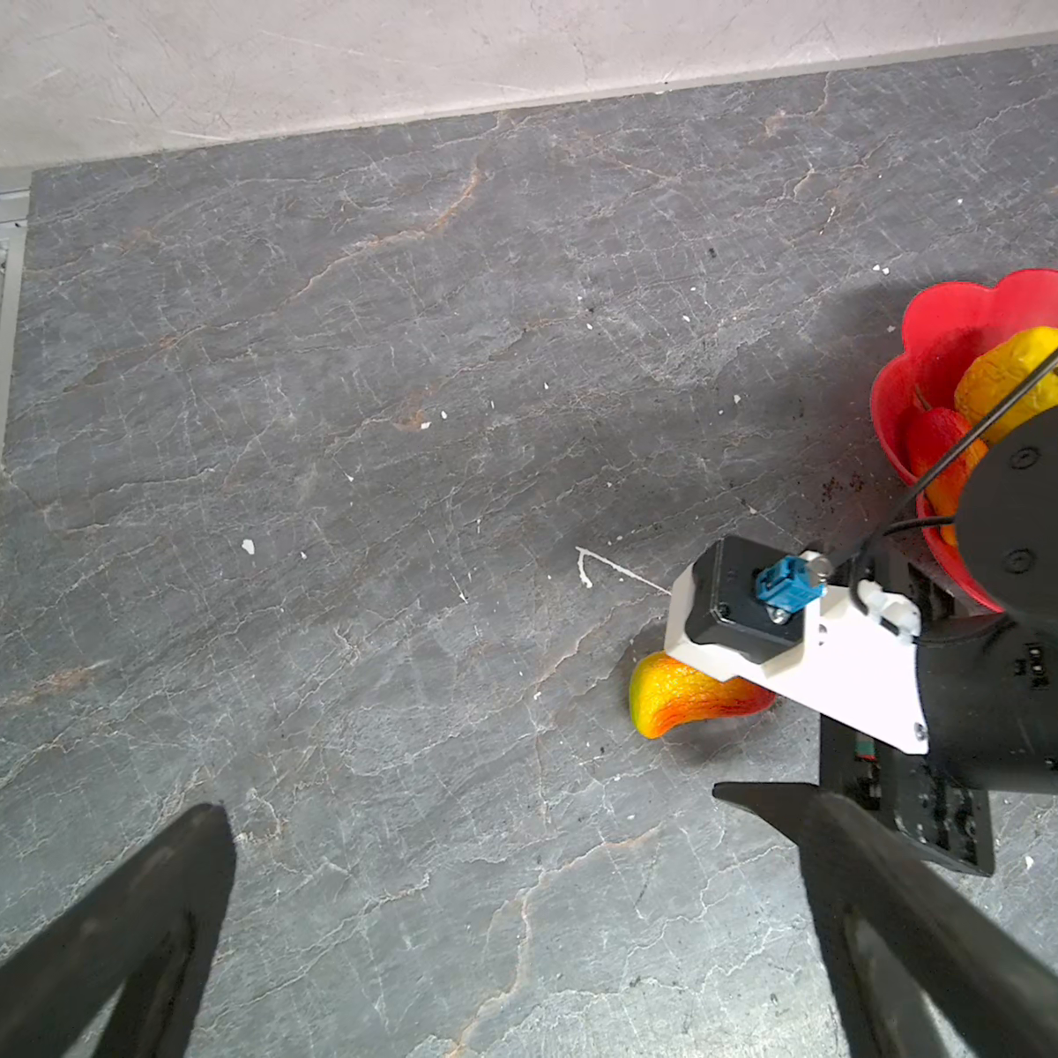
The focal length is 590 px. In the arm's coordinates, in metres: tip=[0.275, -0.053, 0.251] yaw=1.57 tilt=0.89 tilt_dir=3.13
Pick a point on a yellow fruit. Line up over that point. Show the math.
Yellow fruit: pixel (976, 383)
Spot straight below the gripper: (507, 811)
Error right in the picture ≈ 0.295 m
Error up in the picture ≈ 0.224 m
Picture right, in the arm's axes = (cos(yaw), sin(yaw)) = (cos(1.57), sin(1.57)) = (0.001, 1.000)
Picture up, in the arm's axes = (-sin(yaw), cos(yaw)) = (-1.000, 0.001)
Move = error right · picture right + error up · picture up = 0.295 · (0.001, 1.000) + 0.224 · (-1.000, 0.001) = (-0.224, 0.295) m
Goal = tip + move = (0.275, -0.053) + (-0.224, 0.295) = (0.051, 0.242) m
Length of the move = √((-0.224)² + 0.295²) = 0.370 m
Lined up to begin with (within 0.02 m)? 0.370 ≥ 0.02, so no
